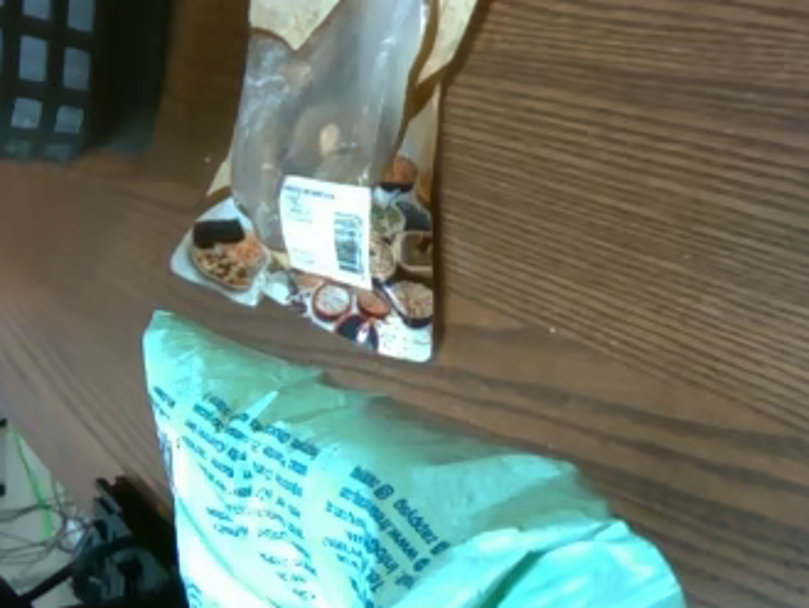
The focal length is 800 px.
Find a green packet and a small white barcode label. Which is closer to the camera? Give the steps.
Green packet: pixel (411, 552), depth: about 8.2 cm
Small white barcode label: pixel (325, 210), depth: about 31.4 cm
Compare the depths: 8.2 < 31.4
Answer: green packet
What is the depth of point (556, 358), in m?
0.282
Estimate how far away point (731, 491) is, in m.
0.238
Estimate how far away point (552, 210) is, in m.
0.280
